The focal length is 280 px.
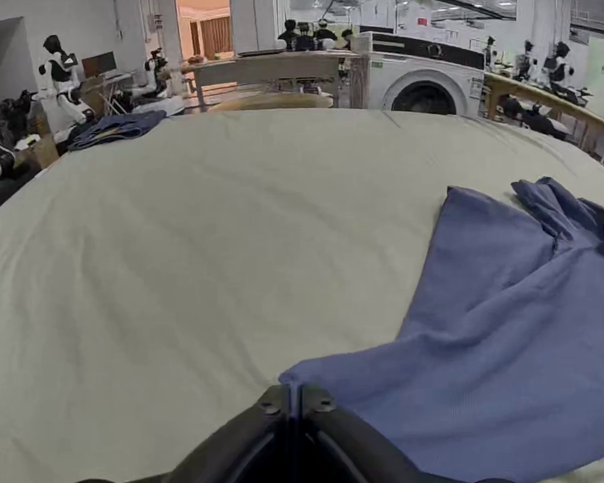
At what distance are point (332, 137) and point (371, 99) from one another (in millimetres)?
808

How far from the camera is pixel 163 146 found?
571 millimetres

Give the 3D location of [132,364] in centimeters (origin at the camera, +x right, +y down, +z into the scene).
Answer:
(-12.9, 9.3, 17.8)

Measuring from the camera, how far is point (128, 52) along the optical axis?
4.049 meters

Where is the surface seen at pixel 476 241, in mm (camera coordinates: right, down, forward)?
(193, -3, 279)

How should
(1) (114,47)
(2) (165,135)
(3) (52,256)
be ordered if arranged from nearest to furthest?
(3) (52,256) < (2) (165,135) < (1) (114,47)

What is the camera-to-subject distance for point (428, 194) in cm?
38.0

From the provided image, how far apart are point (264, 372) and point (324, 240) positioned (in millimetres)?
154

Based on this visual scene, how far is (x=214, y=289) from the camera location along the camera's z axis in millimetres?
241

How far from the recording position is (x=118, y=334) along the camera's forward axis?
0.649 ft

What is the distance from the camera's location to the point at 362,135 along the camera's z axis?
1.935ft

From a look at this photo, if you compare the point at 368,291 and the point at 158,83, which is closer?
the point at 368,291

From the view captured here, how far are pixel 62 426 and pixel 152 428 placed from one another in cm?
8.1

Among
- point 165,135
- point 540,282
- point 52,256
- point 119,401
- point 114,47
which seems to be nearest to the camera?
point 119,401

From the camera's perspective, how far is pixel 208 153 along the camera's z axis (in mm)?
512

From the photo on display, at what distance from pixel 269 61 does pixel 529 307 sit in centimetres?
135.6

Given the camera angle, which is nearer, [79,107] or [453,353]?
[453,353]

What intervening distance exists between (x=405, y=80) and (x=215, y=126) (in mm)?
940

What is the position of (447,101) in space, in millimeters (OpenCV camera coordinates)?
(720, -701, 1193)

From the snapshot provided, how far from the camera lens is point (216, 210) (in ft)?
1.133

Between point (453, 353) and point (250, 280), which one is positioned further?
point (250, 280)

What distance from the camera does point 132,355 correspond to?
184mm

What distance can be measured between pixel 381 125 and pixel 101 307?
701 mm
